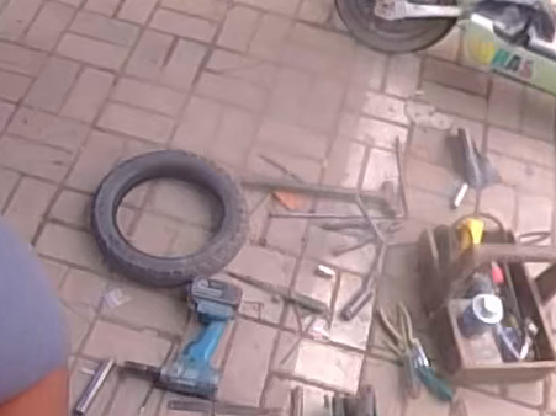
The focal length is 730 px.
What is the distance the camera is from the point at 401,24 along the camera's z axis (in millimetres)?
1988

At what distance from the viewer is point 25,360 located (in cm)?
34.1

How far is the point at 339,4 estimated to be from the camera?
2.074 metres

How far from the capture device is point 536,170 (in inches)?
77.47

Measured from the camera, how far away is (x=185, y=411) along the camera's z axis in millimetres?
1433

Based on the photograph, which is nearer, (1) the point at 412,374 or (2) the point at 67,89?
(1) the point at 412,374

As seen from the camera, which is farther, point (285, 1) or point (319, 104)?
point (285, 1)

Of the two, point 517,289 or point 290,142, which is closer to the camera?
point 517,289

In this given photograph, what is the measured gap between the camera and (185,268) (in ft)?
5.097

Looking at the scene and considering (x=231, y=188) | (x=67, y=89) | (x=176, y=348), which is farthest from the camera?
(x=67, y=89)

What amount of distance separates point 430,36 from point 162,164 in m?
0.827

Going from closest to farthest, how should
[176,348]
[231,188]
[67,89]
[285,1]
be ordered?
[176,348], [231,188], [67,89], [285,1]

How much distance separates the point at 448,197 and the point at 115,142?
82.1 centimetres

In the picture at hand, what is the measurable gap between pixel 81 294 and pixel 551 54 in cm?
124.9

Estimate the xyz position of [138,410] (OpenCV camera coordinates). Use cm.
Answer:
(-27.5, 40.2, 141.6)

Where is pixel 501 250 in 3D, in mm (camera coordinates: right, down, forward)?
(437, 84, 1461)

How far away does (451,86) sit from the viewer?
2.039 metres

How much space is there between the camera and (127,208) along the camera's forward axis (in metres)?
1.653

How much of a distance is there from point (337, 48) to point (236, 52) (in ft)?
0.958

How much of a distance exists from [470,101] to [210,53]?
2.354 feet

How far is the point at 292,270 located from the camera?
164.6 cm

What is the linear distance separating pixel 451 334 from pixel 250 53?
93.1 cm

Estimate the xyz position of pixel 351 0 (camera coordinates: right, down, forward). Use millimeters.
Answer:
(200, -567, 2029)
